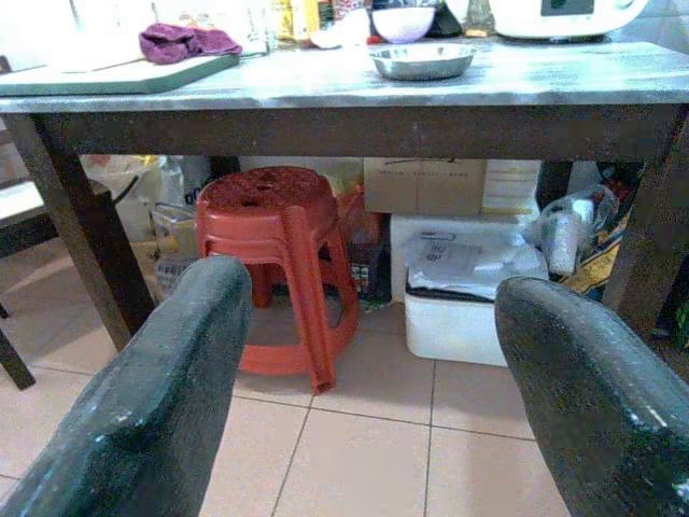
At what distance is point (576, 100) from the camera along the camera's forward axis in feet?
1.685

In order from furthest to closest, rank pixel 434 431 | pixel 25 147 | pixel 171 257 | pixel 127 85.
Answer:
pixel 171 257
pixel 434 431
pixel 25 147
pixel 127 85

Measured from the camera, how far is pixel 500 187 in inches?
43.55

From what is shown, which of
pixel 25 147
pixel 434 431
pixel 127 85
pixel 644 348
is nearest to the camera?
pixel 644 348

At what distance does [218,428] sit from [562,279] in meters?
1.120

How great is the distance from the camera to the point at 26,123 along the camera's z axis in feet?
2.387

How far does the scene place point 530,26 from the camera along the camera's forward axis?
81.5 cm

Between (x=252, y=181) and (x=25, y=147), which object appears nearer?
(x=25, y=147)

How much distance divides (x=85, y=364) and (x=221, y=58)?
886mm

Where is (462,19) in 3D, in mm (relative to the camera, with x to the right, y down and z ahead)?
(272, -570, 1048)

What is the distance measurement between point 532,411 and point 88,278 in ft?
3.353

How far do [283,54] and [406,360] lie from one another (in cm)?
77.8

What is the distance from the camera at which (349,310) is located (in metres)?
1.103

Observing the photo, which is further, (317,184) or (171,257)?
(171,257)

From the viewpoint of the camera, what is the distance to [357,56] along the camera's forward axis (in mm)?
838

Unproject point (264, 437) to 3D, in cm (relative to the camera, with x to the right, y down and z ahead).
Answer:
(-18.7, 39.9, 95.6)

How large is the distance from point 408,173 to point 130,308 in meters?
0.729

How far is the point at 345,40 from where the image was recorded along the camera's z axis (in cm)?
100.5

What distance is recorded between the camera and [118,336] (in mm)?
1004

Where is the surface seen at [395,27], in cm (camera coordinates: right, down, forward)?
(10.1, -50.0, 95.1)

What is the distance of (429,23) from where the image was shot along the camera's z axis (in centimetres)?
96.2

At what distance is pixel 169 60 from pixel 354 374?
0.788 metres

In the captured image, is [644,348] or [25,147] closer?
[644,348]
